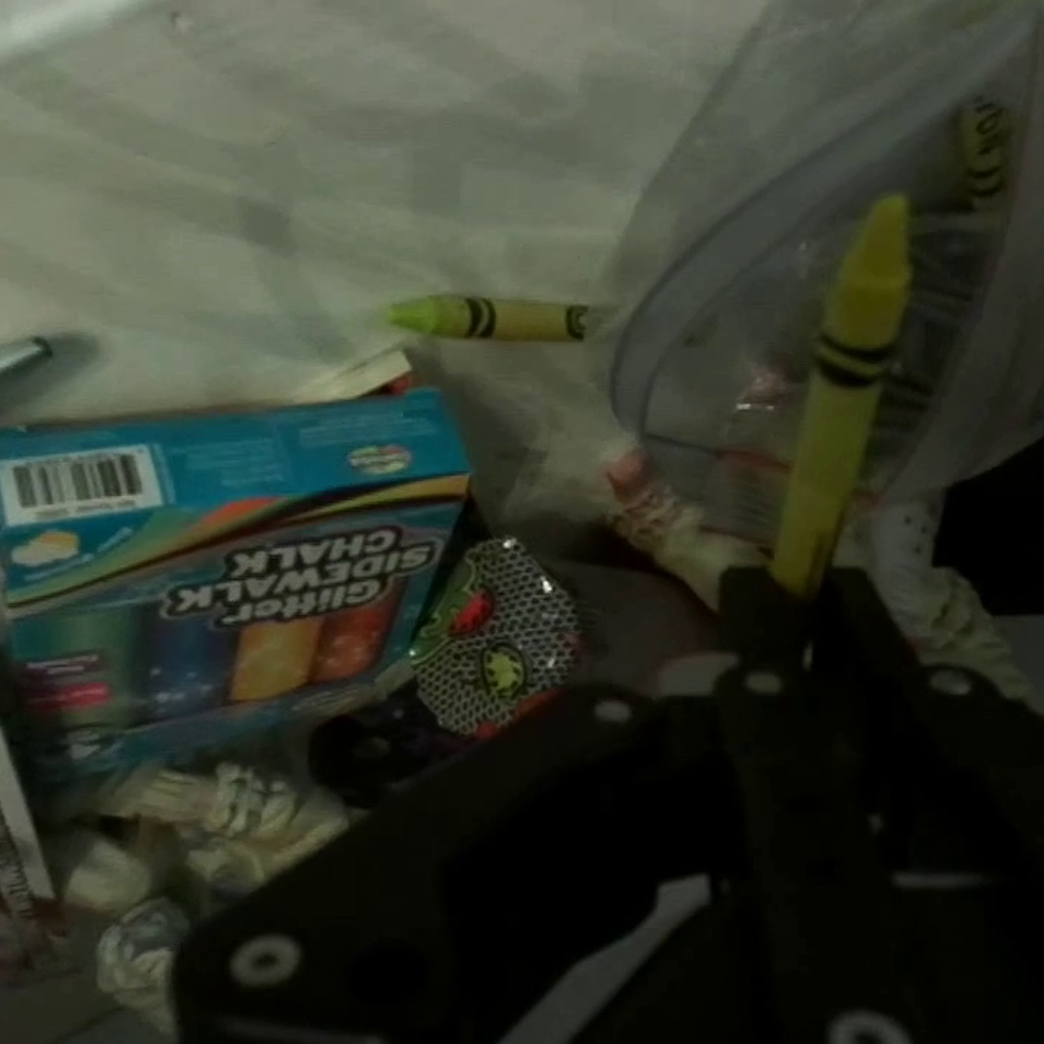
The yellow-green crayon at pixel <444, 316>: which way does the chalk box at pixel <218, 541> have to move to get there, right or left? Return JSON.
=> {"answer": "right"}
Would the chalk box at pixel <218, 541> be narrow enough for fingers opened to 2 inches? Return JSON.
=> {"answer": false}
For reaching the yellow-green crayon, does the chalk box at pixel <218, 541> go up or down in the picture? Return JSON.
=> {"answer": "up"}
